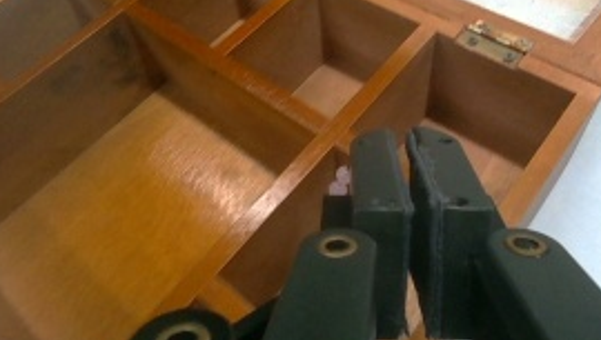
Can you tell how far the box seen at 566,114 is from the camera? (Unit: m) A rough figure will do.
0.15 metres.
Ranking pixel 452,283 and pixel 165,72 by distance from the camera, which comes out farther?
Pixel 165,72.
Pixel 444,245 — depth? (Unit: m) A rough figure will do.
0.07 metres.
